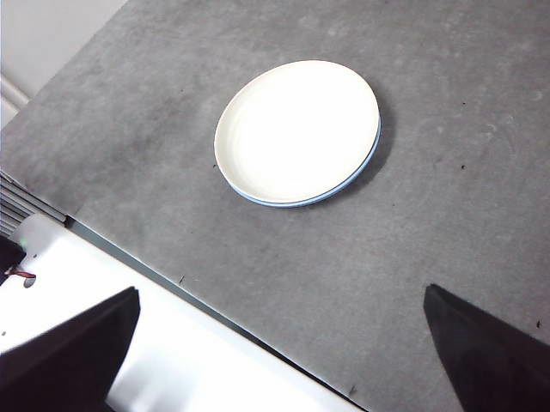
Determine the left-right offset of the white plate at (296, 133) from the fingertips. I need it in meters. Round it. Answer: 0.02 meters right
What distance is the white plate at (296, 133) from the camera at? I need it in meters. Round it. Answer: 0.48 meters
